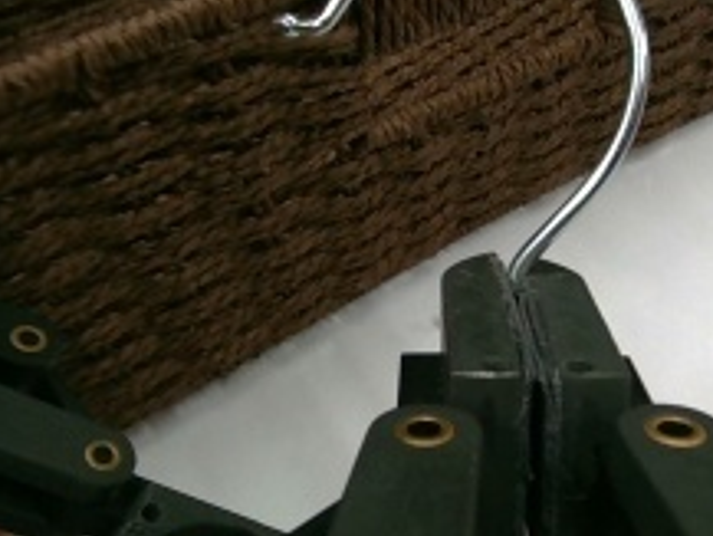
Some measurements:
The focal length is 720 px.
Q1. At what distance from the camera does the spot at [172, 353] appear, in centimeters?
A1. The depth of the spot at [172, 353] is 21.3cm.

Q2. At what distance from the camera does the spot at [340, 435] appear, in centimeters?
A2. The depth of the spot at [340, 435] is 22.2cm.

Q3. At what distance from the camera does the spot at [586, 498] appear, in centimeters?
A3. The depth of the spot at [586, 498] is 7.7cm.

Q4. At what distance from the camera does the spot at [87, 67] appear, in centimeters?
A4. The depth of the spot at [87, 67] is 15.0cm.

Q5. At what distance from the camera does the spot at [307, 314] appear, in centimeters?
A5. The depth of the spot at [307, 314] is 23.1cm.

